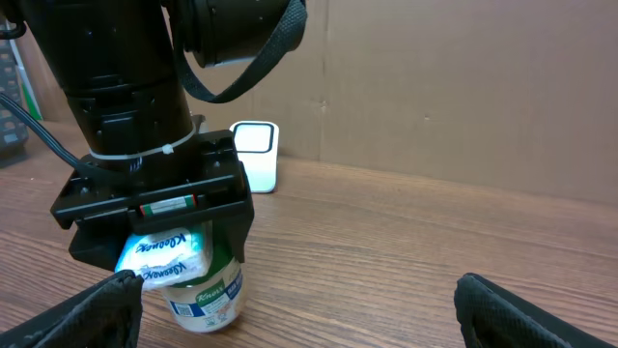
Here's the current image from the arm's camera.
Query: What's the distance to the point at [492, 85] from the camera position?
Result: 514 mm.
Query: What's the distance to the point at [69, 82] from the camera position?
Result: 141 mm.
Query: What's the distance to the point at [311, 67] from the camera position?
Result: 590 mm.
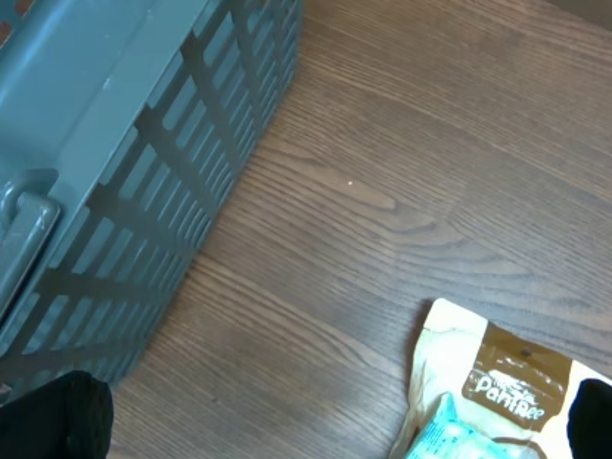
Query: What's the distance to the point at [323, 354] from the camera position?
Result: 396 mm.
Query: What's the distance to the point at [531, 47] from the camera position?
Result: 445 mm.
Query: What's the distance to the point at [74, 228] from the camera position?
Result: 181 mm.
